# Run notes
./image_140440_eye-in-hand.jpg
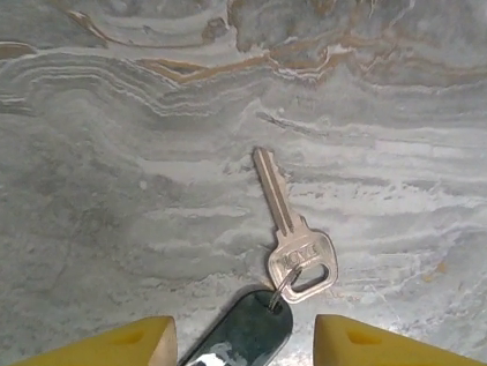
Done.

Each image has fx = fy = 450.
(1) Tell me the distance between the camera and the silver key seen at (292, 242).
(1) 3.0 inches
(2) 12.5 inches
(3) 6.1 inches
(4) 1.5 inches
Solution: (3) 6.1 inches
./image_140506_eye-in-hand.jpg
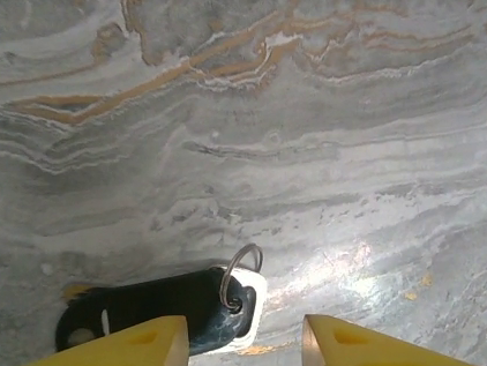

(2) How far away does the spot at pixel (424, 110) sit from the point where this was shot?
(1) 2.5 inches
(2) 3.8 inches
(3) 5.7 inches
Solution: (3) 5.7 inches
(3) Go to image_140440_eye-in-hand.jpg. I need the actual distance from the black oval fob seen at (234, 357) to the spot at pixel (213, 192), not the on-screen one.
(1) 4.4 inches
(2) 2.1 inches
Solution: (2) 2.1 inches
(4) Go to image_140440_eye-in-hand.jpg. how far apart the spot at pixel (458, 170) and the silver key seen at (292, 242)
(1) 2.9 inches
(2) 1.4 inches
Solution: (1) 2.9 inches
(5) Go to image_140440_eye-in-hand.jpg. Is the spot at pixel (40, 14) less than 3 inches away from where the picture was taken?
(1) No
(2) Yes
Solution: (1) No
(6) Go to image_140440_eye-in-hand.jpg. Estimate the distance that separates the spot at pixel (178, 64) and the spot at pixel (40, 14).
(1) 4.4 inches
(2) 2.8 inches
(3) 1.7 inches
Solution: (3) 1.7 inches
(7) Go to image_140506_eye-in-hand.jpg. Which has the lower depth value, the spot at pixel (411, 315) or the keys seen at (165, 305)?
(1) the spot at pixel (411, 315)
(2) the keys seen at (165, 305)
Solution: (2) the keys seen at (165, 305)
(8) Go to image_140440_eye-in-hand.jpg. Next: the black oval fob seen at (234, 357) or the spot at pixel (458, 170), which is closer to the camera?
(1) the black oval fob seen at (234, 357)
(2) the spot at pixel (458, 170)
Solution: (1) the black oval fob seen at (234, 357)
